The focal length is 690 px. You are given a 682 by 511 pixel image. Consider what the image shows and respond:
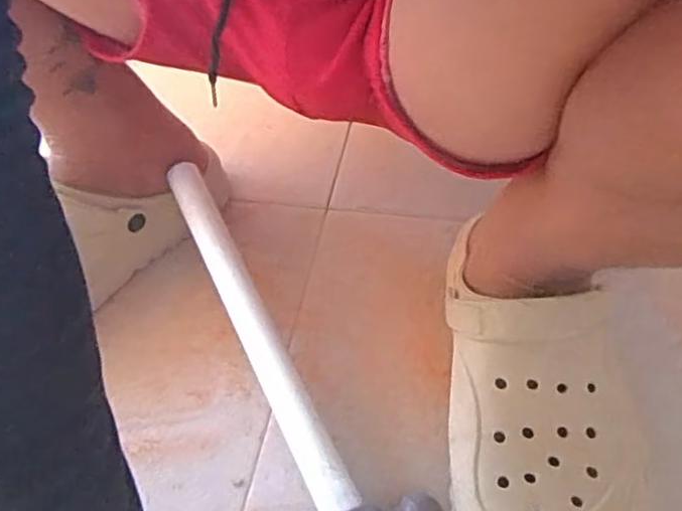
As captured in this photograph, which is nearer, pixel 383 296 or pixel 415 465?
pixel 415 465

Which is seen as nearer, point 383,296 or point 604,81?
point 604,81

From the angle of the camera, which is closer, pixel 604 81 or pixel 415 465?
pixel 604 81

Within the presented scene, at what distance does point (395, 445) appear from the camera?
1.415 ft

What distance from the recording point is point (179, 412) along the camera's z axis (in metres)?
0.45

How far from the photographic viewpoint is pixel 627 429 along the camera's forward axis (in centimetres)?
38.3

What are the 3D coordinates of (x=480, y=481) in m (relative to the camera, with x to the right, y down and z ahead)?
(0.073, 0.120, 0.355)

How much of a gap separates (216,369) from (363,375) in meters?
0.10

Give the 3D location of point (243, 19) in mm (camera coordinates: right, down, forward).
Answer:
(-52, -125, 374)

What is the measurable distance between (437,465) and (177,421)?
0.566ft

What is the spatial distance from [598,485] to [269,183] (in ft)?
1.24

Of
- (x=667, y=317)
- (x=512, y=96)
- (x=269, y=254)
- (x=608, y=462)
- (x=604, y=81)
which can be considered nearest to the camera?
(x=604, y=81)

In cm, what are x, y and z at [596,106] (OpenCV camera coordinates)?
(8.6, -5.0, 23.7)

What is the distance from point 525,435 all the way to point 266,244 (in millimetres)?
266

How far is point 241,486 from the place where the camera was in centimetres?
41.6

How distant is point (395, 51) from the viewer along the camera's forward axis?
1.048ft

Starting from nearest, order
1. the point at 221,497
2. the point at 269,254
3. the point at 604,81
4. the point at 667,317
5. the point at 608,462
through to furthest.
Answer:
the point at 604,81 → the point at 608,462 → the point at 221,497 → the point at 667,317 → the point at 269,254

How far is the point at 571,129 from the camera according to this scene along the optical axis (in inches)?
10.69

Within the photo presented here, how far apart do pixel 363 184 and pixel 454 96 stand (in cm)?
31.0

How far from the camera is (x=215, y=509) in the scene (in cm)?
40.6

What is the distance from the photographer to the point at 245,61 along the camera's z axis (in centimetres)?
40.5

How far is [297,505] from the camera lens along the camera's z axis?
407 millimetres

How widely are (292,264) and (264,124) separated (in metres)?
0.18
